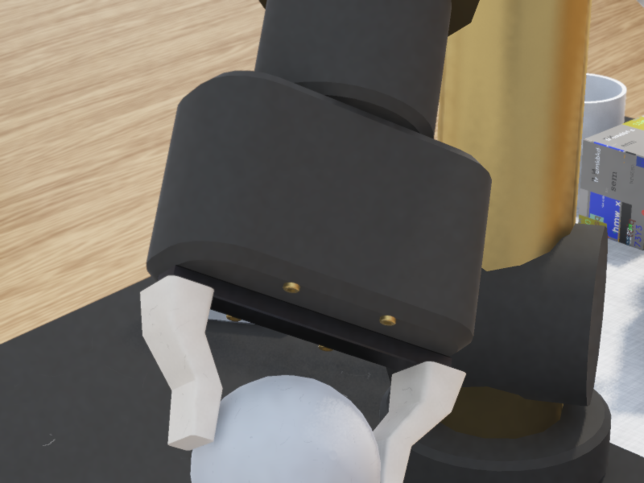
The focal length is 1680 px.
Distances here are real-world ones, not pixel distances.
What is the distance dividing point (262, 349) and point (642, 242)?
0.329m

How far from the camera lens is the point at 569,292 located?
36.02 inches

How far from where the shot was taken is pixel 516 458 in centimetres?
94.3

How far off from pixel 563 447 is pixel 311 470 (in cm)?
49.8

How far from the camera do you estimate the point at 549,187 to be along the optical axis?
3.012 feet

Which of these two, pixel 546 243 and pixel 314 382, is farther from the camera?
pixel 546 243

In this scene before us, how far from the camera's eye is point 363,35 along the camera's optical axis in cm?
52.7

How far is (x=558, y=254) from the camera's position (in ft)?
3.041

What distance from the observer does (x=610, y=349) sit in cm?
114.0

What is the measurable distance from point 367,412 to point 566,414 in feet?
0.451

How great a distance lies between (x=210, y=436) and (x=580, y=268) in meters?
0.468

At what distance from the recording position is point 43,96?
4.623 meters

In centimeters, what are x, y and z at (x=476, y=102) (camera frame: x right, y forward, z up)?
(8.3, 90.8, 7.5)

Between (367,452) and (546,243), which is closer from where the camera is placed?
(367,452)

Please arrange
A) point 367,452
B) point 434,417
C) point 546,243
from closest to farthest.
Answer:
point 367,452 → point 434,417 → point 546,243

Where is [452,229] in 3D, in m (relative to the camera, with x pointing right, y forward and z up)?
(0.041, 0.529, 0.004)

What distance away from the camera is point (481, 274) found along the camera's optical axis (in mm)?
927

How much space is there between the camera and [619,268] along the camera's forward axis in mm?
1262

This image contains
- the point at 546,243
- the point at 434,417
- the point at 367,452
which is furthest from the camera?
the point at 546,243

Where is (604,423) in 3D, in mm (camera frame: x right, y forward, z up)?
(164, 980, -106)

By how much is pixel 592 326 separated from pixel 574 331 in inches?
0.65

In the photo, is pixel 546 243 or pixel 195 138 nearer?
pixel 195 138

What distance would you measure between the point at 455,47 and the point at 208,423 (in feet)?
1.532
